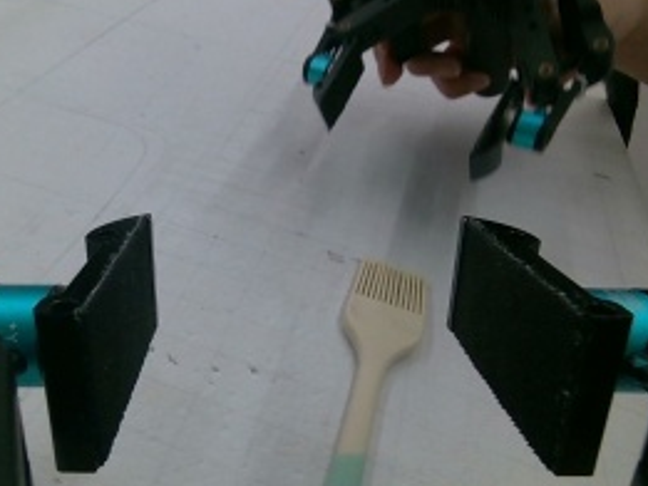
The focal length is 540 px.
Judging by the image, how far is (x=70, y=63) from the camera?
13.38 inches

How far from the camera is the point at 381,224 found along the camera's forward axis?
28.1 cm

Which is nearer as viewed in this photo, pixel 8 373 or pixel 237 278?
pixel 8 373

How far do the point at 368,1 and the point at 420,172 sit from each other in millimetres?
100

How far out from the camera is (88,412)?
0.071m

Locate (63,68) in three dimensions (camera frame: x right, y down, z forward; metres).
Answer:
(-0.171, -0.116, 0.333)

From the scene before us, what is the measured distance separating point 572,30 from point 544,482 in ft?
0.595

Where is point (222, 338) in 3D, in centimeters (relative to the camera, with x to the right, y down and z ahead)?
(-4.0, 3.8, 21.0)

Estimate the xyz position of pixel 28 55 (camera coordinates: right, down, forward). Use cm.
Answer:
(-19.9, -12.7, 33.7)

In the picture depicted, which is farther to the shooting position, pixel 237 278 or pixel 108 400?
pixel 237 278

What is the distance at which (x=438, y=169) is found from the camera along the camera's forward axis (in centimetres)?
32.8

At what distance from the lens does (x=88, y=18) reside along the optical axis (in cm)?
39.3

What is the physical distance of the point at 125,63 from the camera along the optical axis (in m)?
0.353

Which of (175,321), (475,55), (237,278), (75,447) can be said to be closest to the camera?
(75,447)

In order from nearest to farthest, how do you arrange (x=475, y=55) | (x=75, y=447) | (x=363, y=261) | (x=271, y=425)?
(x=75, y=447) < (x=271, y=425) < (x=363, y=261) < (x=475, y=55)

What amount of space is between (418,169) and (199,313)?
0.166 metres

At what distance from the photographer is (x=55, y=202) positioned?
0.802ft

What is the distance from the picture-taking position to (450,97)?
311 mm

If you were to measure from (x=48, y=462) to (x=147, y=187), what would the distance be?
0.143 meters

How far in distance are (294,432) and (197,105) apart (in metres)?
0.219

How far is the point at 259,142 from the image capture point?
0.314 meters

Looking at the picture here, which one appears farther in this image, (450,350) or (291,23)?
(291,23)

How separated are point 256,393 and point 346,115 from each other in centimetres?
21.3
